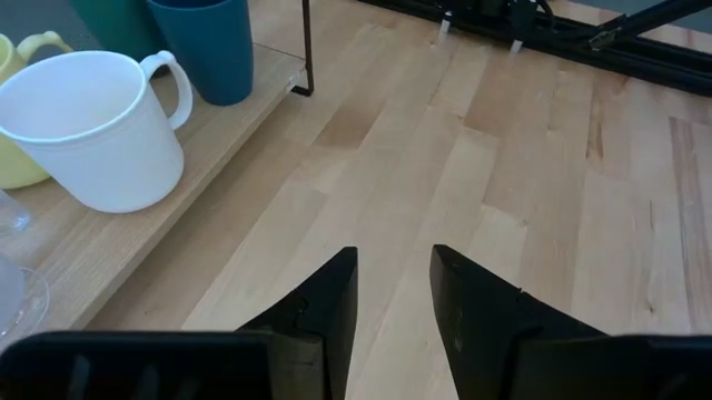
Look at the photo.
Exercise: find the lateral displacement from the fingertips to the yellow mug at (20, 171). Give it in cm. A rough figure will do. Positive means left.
27

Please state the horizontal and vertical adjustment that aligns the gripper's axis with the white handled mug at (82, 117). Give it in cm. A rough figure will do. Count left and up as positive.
[21, 3]

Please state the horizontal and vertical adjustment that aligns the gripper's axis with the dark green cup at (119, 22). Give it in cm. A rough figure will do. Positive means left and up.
[21, 10]

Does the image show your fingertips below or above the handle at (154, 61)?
below

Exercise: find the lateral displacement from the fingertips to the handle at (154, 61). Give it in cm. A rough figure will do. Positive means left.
16

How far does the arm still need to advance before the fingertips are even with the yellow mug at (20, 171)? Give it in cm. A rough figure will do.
16

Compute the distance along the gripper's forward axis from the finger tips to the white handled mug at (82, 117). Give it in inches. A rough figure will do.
7

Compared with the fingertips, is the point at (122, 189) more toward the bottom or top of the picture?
top

